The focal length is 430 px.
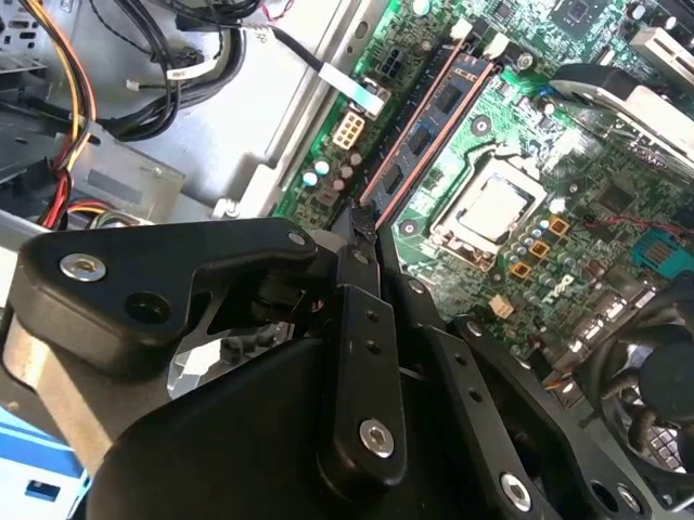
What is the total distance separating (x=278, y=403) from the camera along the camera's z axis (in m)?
0.07

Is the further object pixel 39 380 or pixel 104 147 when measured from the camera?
pixel 104 147

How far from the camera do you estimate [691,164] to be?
19.3 centimetres

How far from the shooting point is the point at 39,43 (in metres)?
0.23

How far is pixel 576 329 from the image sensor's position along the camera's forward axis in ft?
1.05

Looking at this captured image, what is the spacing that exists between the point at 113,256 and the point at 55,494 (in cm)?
13.5

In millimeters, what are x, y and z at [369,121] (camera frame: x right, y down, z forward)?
(13, -77, 240)

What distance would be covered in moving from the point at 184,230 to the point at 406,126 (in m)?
0.15

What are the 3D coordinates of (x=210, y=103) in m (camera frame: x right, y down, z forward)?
(-0.080, -0.093, 0.255)

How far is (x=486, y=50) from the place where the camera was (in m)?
0.22

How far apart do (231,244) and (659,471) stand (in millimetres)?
238

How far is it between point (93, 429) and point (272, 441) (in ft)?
0.08

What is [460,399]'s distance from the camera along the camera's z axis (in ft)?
0.26

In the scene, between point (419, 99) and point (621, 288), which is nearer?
point (419, 99)

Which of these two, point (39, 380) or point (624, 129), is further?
point (624, 129)

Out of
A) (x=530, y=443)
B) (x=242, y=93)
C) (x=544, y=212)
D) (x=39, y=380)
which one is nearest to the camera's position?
(x=39, y=380)

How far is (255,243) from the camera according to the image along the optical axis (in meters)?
0.10

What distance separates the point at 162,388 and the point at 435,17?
0.22 m

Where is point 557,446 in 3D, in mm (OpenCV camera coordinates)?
(43, 38, 86)

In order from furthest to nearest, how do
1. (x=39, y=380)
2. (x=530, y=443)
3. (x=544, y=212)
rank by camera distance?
1. (x=544, y=212)
2. (x=530, y=443)
3. (x=39, y=380)

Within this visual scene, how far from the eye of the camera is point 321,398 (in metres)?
0.07

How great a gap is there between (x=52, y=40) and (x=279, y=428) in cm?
20.3

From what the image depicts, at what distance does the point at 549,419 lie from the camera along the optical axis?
92 millimetres
